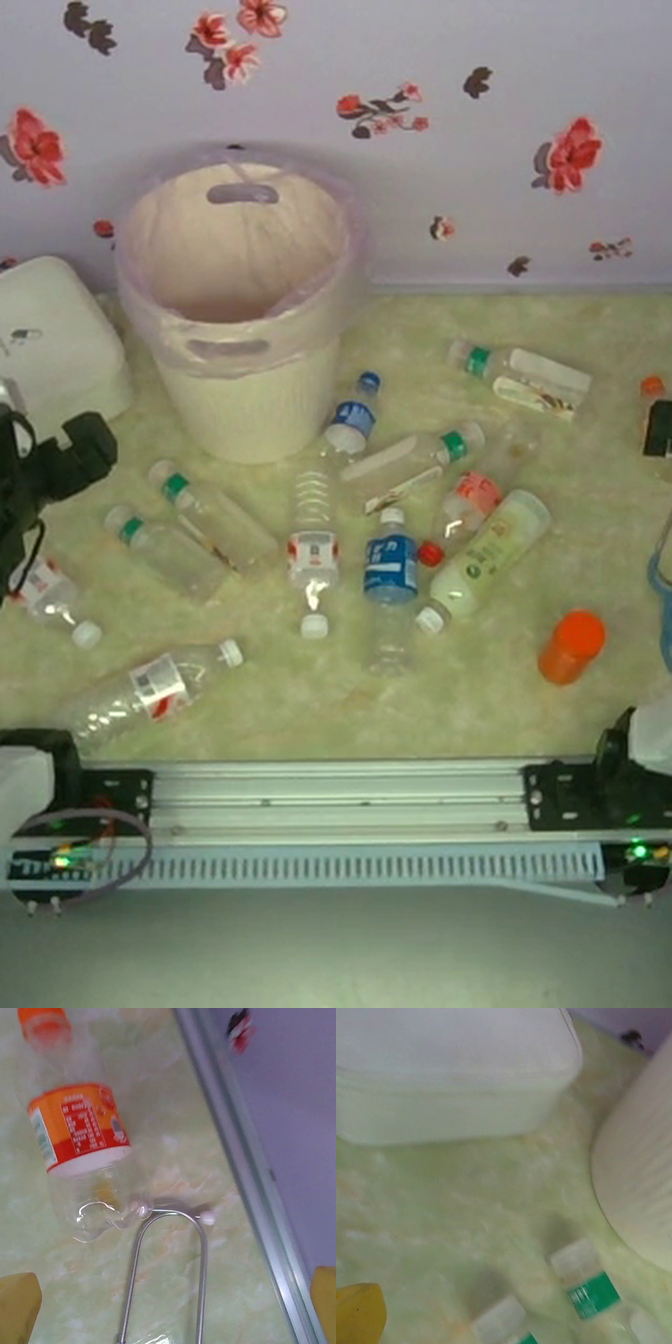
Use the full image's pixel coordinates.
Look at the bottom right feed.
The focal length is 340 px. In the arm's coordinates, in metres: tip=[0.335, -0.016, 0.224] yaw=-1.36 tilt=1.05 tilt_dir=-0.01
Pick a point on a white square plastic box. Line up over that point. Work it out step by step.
White square plastic box: pixel (435, 1057)
Spot straight below the gripper: (456, 1327)
Error right in the image ≈ -0.055 m
Error up in the image ≈ 0.179 m
Image right, in the arm's axes = (cos(yaw), sin(yaw)) = (cos(-1.36), sin(-1.36)) = (0.209, -0.978)
Image up, in the arm's axes = (-sin(yaw), cos(yaw)) = (0.978, 0.209)
Move = error right × image right + error up × image up = -0.055 × (0.209, -0.978) + 0.179 × (0.978, 0.209) = (0.164, 0.091) m
Target = tip + move = (0.335, -0.016) + (0.164, 0.091) = (0.499, 0.075) m
Distance to move = √(0.164² + 0.091²) = 0.188 m
Already lined up (within 0.02 m)? 0.188 ≥ 0.02, so no
